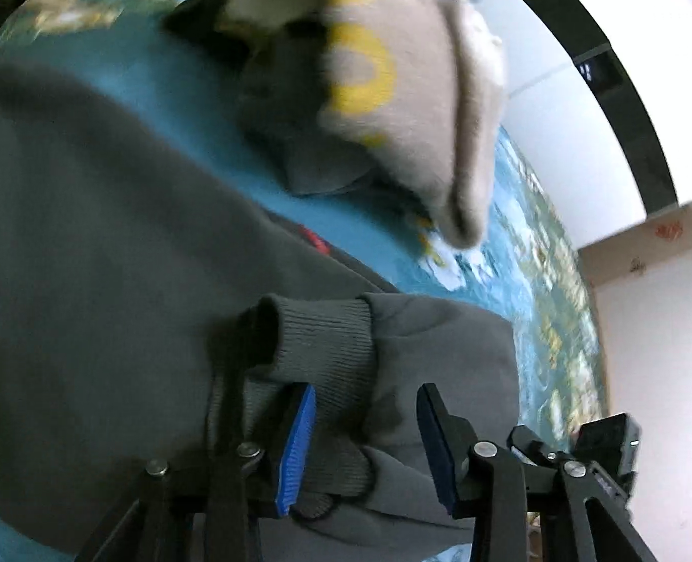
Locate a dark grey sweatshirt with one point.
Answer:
[87,248]

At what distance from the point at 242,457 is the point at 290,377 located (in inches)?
1.79

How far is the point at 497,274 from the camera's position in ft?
1.291

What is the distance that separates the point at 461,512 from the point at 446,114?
213 mm

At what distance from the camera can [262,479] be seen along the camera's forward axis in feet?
0.206

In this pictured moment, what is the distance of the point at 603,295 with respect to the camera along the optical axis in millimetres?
2244

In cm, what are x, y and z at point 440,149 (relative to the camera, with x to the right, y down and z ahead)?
(6.3, -9.2, 19.4)

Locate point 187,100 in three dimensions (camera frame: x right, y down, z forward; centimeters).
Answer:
(-12.0, -13.9, 18.2)

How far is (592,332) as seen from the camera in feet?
2.899

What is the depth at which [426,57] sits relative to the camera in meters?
0.150

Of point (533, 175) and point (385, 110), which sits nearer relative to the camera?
point (385, 110)

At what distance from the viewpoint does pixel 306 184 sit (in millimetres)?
212

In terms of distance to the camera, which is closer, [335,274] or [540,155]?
[335,274]

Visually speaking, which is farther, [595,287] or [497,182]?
[595,287]

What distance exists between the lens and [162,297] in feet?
0.357

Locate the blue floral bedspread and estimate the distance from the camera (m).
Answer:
(547, 268), 0.624 m

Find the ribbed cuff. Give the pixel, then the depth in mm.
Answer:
[324,339], 122 mm

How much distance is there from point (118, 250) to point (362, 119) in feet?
0.439

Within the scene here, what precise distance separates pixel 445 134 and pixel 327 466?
20.8cm

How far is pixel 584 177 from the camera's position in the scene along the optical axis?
1274 mm
